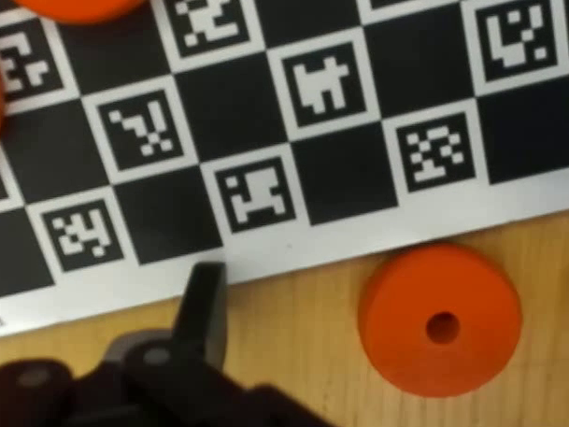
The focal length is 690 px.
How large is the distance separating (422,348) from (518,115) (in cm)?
5.7

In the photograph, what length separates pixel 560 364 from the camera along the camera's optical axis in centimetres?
17.1

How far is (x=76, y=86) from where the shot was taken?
142 millimetres

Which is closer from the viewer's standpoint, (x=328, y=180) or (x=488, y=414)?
(x=328, y=180)

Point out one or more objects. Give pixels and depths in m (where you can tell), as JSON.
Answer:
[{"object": "checkered mat", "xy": [350, 181], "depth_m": 0.150}, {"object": "orange ring", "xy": [440, 365]}]

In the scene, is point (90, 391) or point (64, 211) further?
point (64, 211)

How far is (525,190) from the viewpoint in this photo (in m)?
0.151

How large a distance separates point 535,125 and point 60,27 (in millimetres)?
101

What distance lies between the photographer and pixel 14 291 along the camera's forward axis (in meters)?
0.159

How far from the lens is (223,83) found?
14.2cm

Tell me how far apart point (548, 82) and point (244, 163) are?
66mm

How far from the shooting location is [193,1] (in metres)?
0.137

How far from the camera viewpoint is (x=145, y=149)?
0.482 ft

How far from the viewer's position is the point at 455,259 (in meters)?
0.154

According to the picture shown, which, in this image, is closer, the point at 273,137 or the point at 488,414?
the point at 273,137

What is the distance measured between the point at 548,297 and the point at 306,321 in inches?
2.30

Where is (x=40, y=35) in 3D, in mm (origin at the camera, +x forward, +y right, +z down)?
(138, -50, -36)

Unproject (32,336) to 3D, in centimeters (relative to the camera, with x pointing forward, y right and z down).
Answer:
(17.0, -6.2, 3.0)
